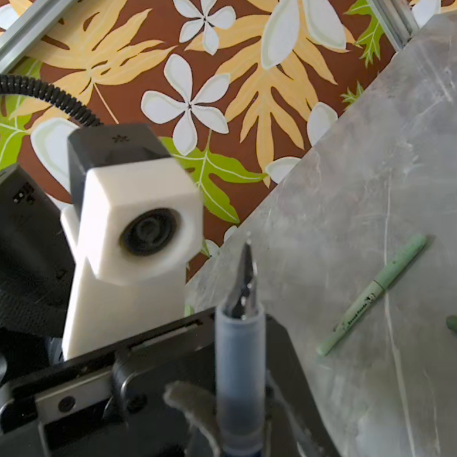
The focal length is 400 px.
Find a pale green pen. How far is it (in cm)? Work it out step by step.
Location: (413, 248)
Opposite edges: (318, 352), (425, 234)
Size in the image = √((425 - 318)² + (352 - 234)²) = 159 px
True size ≈ 14.0 cm
Distance from the camera = focal length · true size / size in the image = 400 · 14.0 / 159 = 35.2 cm
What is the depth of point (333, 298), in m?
0.40
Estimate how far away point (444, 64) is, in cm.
53.6
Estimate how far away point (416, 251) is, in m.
0.36
